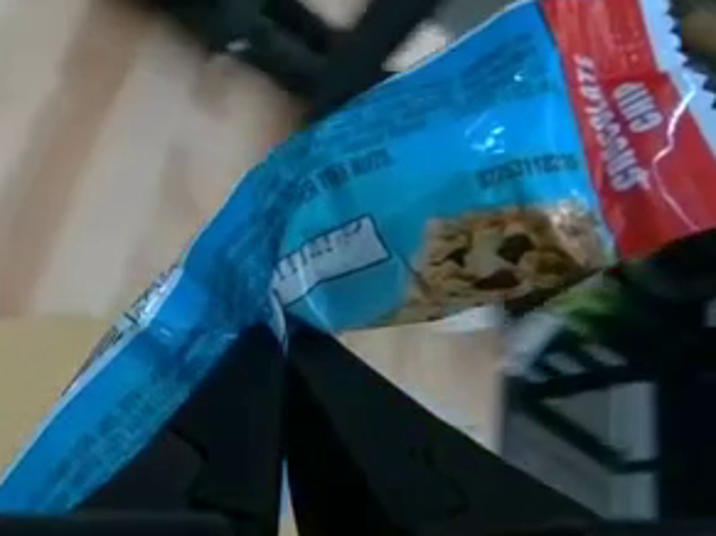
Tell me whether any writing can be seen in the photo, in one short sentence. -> Yes, there is writing in the photo.
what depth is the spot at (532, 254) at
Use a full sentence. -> Along the camera's viewing axis, the spot at (532, 254) is 10.2 centimeters out.
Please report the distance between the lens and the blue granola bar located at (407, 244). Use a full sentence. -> The blue granola bar located at (407, 244) lies at roughly 10.2 centimeters from the camera.
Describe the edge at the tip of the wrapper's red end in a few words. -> Jagged, zigzag-cut edge
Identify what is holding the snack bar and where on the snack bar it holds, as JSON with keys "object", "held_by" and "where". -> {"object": "snack bar", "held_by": "black gripper fingers", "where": "near the middle of the wrapper"}
